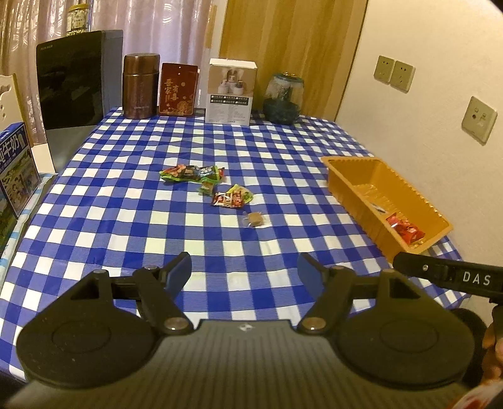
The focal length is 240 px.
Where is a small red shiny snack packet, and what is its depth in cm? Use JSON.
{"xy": [233, 200], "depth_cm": 39.2}
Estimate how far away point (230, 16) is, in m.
0.56
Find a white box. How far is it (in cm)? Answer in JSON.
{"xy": [231, 78], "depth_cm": 57.6}
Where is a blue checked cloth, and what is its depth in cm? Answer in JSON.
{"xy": [109, 213], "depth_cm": 32.2}
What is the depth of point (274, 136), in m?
0.65
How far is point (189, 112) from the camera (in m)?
0.65
